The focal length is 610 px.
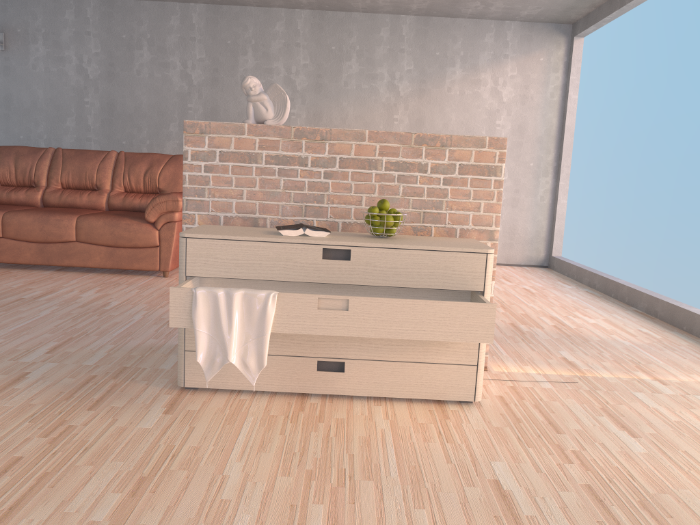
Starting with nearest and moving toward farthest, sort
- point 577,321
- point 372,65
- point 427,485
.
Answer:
point 427,485 → point 577,321 → point 372,65

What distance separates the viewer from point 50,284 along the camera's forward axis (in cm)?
419

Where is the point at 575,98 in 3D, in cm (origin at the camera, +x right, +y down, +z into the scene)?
(226, -165, 609)

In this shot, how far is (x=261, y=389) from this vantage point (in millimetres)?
2331

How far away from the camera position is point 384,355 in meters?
2.31

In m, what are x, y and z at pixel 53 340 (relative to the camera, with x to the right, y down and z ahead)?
(-1.42, 0.37, 2.90)

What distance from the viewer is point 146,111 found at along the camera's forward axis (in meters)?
6.19

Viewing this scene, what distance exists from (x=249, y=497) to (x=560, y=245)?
17.6ft

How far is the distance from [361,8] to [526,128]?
2046 millimetres

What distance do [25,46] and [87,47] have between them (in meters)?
0.62

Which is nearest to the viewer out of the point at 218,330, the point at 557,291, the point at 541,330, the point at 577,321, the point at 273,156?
the point at 218,330

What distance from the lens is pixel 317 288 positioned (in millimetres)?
2418

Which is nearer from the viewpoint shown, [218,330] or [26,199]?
[218,330]

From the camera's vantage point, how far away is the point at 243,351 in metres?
2.09

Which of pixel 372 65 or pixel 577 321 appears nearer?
pixel 577 321

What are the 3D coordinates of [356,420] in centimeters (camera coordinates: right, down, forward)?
(2, 56, 214)

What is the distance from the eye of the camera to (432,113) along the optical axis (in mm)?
6193

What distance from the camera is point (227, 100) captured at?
6.17 meters

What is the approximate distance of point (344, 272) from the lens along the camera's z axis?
2.27m

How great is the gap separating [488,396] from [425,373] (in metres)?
0.32

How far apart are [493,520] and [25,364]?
200 cm

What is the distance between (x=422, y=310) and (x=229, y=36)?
4.91 m
